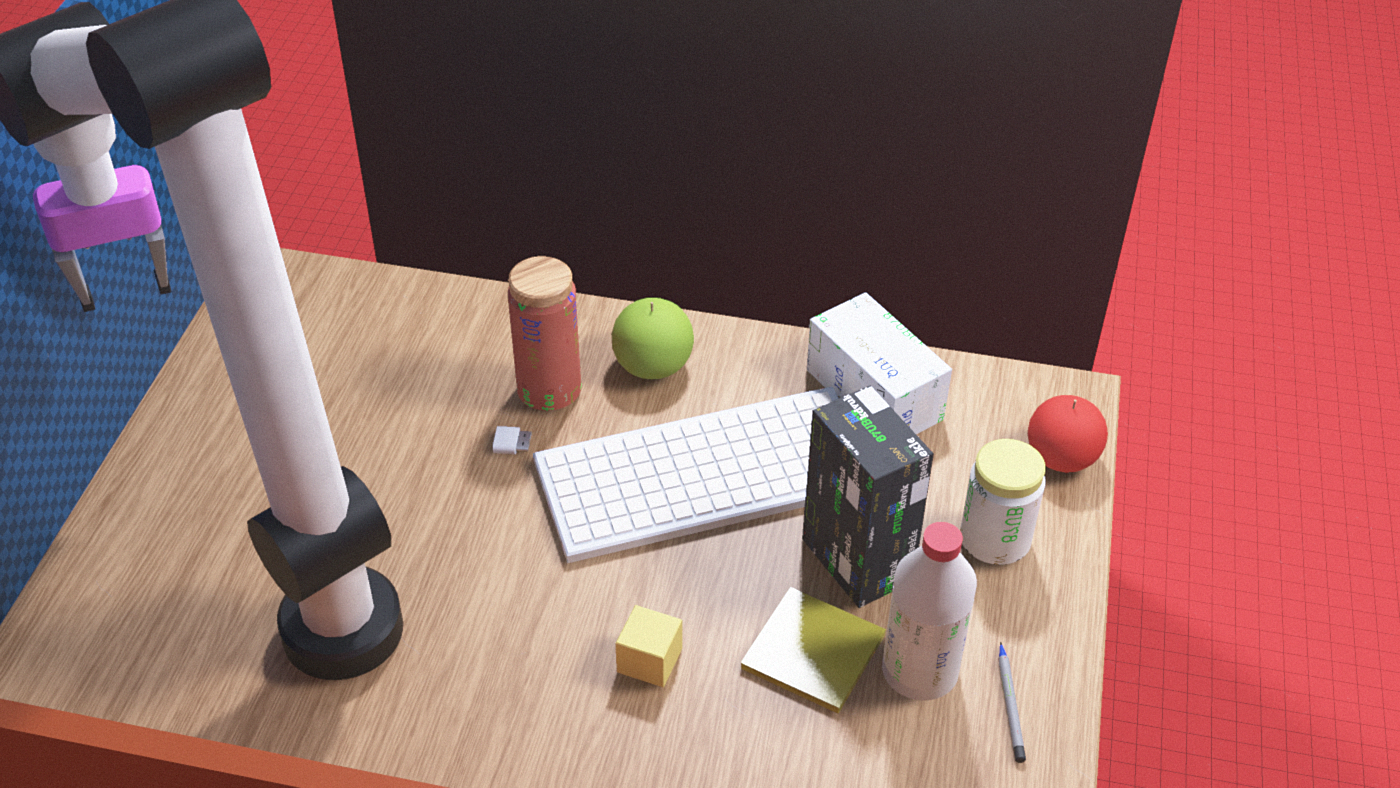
The photo places the jar seen at (1002, 501) at a depth of 1.45 meters.
The keyboard seen at (680, 476) lies at a distance from the box seen at (864, 492) of about 0.24 meters.
Along the camera's viewing axis, the box seen at (864, 492) is 1.38 meters out.
The photo places the keyboard seen at (680, 476) at a depth of 1.56 meters.
The z-distance from the camera to the block seen at (649, 646) is 1.39 meters.
Looking through the camera, the point at (529, 305) is about 1.54 meters away.
